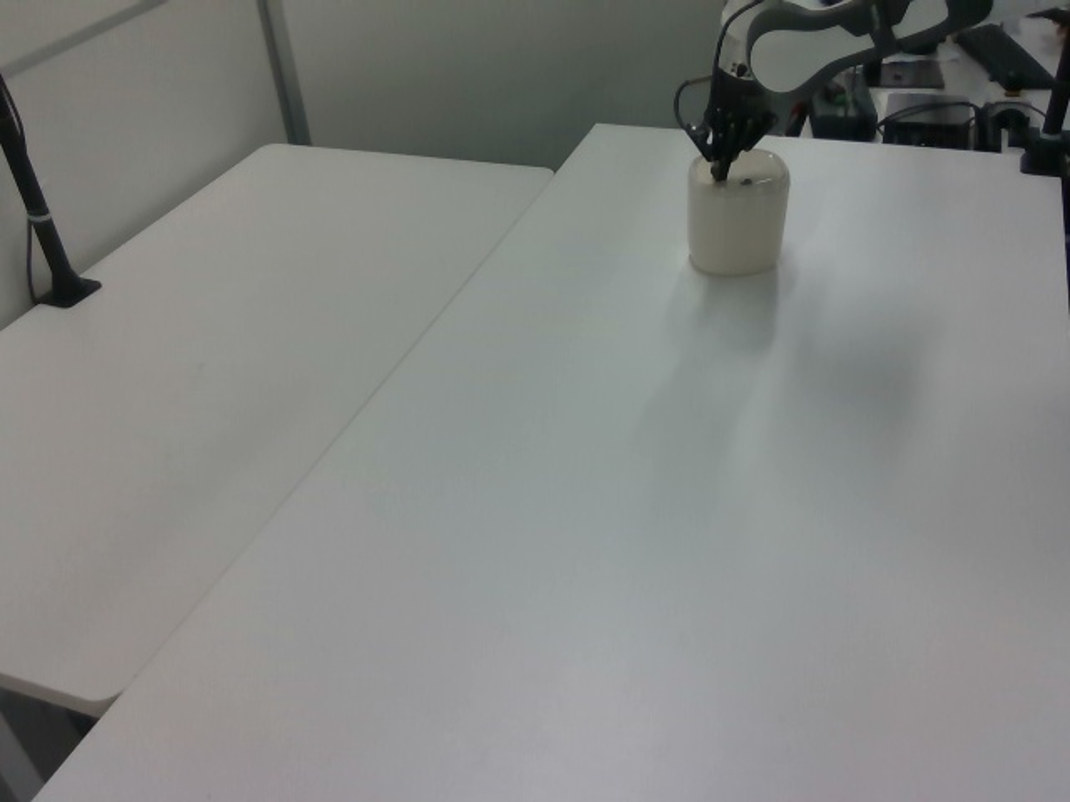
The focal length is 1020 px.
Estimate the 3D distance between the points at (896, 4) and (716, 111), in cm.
32.8
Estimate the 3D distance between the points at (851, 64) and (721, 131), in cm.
28.7
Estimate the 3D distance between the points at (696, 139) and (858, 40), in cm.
31.1
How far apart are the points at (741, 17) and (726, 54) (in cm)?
5.2
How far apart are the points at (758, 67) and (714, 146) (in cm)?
26.7
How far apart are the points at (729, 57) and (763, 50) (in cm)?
14.3
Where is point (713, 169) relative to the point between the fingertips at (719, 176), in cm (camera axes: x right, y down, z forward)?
-1.2, -0.5, -1.8
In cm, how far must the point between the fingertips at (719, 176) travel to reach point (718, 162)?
3.6
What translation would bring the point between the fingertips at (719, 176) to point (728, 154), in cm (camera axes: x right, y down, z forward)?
0.3, -1.8, -4.6
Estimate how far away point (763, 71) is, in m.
1.076
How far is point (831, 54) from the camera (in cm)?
102.9
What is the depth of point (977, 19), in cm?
94.5
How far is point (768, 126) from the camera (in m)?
1.329
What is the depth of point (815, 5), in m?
1.055
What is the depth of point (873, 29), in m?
0.991
